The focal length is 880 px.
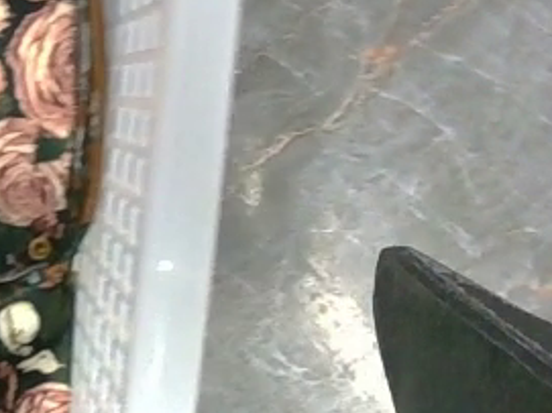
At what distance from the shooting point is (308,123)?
10.90 inches

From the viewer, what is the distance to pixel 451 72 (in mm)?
280

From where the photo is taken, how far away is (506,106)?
0.926ft

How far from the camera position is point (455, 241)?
285 millimetres

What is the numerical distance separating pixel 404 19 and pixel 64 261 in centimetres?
12.7

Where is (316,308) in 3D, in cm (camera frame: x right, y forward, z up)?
(1.2, 28.3, -3.2)

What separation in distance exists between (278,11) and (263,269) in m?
0.08

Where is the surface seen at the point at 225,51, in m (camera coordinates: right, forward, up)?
(-0.010, 0.168, 0.030)

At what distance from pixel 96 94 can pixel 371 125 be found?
9.2 cm

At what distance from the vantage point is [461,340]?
0.12 meters

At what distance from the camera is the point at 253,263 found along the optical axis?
280mm

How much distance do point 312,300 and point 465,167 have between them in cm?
6.2

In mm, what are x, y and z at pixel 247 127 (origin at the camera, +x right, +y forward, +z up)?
(-10, 275, 25)

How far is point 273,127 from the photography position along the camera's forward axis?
0.905 ft

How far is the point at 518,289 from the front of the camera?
11.36 inches

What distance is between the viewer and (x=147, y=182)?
17.6 centimetres

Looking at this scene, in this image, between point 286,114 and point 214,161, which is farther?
point 286,114

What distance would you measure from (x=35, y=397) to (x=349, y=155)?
119 mm

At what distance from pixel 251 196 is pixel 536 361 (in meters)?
0.18

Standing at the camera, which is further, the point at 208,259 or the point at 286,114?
the point at 286,114
